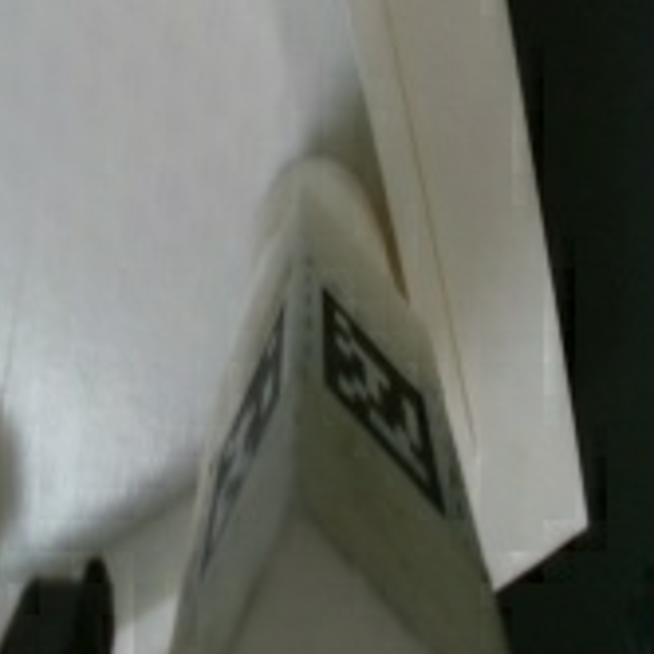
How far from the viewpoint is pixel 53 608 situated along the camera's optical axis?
0.076 m

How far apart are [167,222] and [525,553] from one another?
92 mm

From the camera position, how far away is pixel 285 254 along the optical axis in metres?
0.110

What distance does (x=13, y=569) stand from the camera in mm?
164

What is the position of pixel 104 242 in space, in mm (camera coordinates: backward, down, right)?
(-147, -11, -53)

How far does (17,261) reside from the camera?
0.148 metres

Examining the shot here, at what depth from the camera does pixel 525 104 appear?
145 millimetres

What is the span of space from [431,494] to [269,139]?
76 millimetres

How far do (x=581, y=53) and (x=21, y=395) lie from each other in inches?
5.59

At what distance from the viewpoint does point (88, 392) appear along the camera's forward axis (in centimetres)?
15.5

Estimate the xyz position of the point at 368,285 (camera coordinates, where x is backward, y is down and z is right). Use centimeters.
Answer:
(-11.3, -0.4, 0.8)

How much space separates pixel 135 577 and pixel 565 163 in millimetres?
116

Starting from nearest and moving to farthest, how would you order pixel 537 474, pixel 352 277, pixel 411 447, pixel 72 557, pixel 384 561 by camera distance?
pixel 384 561 → pixel 411 447 → pixel 352 277 → pixel 537 474 → pixel 72 557

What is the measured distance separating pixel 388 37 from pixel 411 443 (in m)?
0.047

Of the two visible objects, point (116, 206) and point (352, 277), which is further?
point (116, 206)

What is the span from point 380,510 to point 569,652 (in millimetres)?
132

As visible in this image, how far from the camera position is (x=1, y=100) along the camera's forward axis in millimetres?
140

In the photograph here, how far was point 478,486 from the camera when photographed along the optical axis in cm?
13.4

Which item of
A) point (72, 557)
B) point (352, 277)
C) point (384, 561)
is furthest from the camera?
point (72, 557)

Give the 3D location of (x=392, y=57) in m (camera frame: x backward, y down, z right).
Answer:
(-0.115, -0.028, 0.012)

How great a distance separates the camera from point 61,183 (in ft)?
0.472

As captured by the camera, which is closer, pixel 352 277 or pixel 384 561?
pixel 384 561

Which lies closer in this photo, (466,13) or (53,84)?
(466,13)
